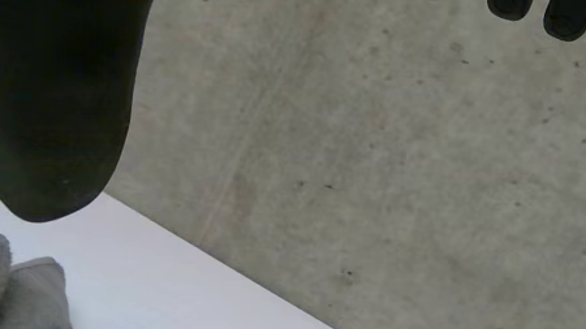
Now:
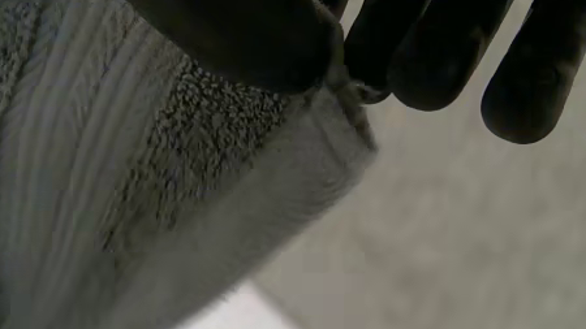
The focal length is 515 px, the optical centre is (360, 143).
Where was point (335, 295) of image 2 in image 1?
[432, 325]
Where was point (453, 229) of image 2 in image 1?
[542, 228]
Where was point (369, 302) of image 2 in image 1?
[470, 324]
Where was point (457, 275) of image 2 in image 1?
[558, 275]
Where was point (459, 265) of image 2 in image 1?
[557, 265]
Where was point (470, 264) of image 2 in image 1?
[569, 261]
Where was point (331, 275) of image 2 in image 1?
[423, 305]
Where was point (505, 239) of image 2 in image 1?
out of view
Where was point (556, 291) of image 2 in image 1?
out of view
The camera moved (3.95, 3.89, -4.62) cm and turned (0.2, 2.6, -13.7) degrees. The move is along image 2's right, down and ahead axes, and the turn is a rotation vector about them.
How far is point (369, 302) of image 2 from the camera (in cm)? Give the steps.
In image 1: (470, 324)
Lens distortion: small
Without the rotation = (470, 324) rotated by (-0.2, -2.6, 13.7) degrees = (400, 343)
Disparity in y = 343 - 302 = 41 px
Pixels from centre = 343 - 143 = 200 px
Depth = (focal length · move down - pixels from centre · move ahead) / disparity = (515 · 3.89 - 200 · (-4.62)) / 41 = (2003.35 - (-924)) / 41 = 2927.35 / 41 = 71.4 cm
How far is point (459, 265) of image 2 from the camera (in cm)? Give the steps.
In image 1: (557, 265)
Lens distortion: small
Without the rotation = (557, 265) rotated by (-0.2, -2.6, 13.7) degrees = (497, 305)
Disparity in y = 305 - 265 = 40 px
Pixels from centre = 305 - 143 = 162 px
Depth = (focal length · move down - pixels from centre · move ahead) / disparity = (515 · 3.89 - 162 · (-4.62)) / 40 = (2003.35 - (-748.44)) / 40 = 2751.79 / 40 = 68.8 cm
